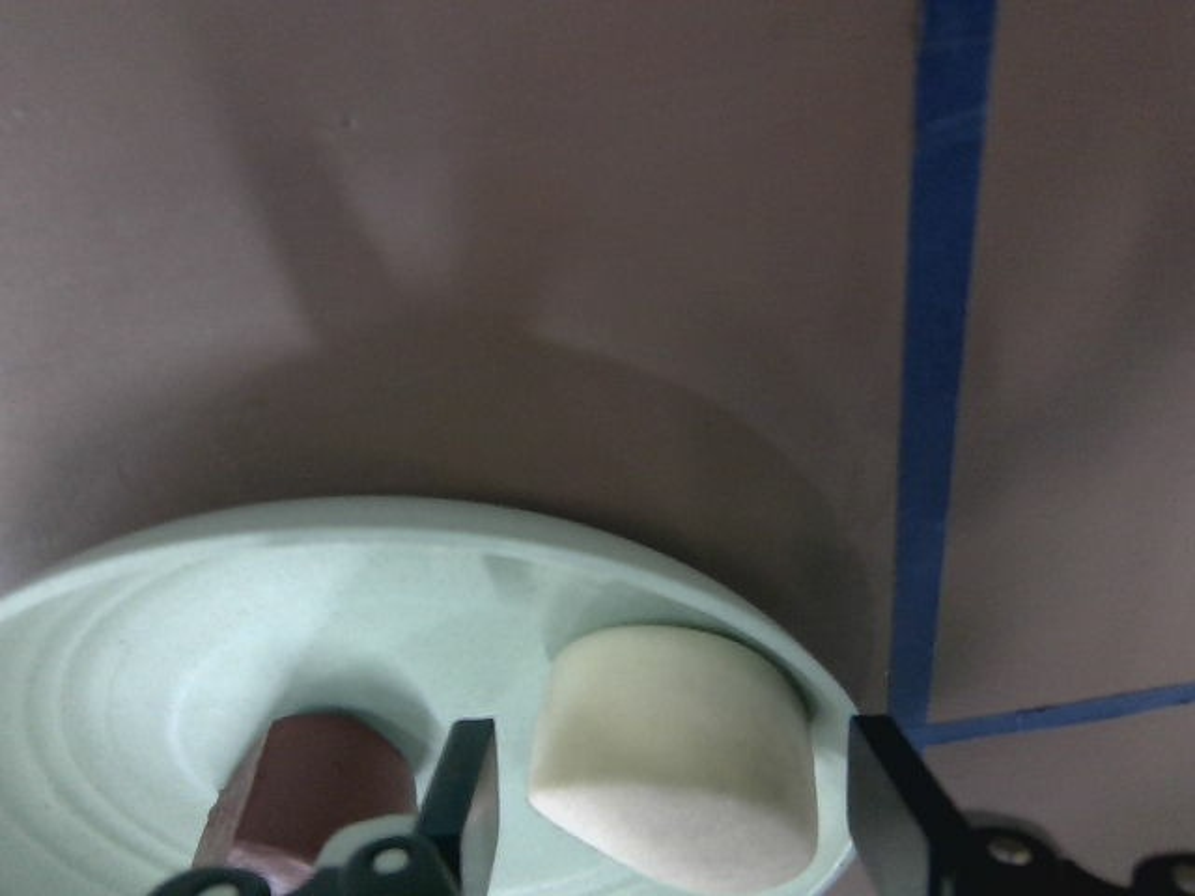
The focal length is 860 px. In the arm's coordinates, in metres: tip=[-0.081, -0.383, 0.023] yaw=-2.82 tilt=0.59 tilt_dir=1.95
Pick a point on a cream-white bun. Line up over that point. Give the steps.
Cream-white bun: at (673, 747)
Where the gripper would land: (669, 761)
Error right in the image ≈ 0.000 m
Error up in the image ≈ 0.012 m
Image right, in the arm's axes = (cos(yaw), sin(yaw)) = (cos(-2.82), sin(-2.82)) = (-0.949, -0.316)
Image up, in the arm's axes = (-sin(yaw), cos(yaw)) = (0.316, -0.949)
Move = error right · image right + error up · image up = 0.000 · (-0.949, -0.316) + 0.012 · (0.316, -0.949) = (0.004, -0.011) m
Target = tip + move = (-0.081, -0.383) + (0.004, -0.011) = (-0.077, -0.394) m
Distance to move = √(0.004² + (-0.011)²) = 0.012 m
Already lined up (within 0.02 m)? 0.012 < 0.02, so yes
